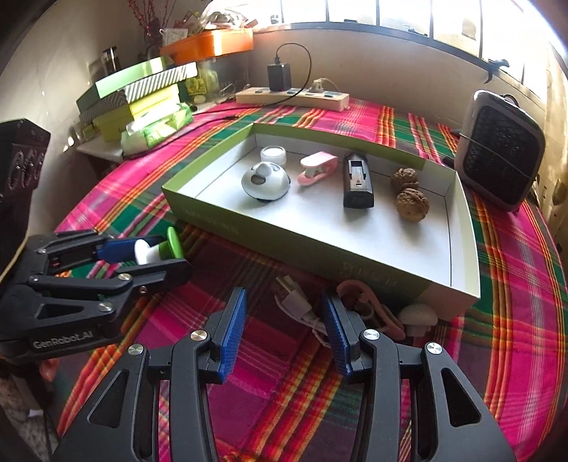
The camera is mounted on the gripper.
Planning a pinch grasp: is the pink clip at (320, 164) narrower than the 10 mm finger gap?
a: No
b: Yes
a
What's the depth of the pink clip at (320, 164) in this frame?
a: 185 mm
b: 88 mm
a
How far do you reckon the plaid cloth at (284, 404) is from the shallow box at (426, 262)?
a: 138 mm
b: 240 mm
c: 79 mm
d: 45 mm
a
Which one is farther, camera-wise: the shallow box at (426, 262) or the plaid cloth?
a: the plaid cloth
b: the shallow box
b
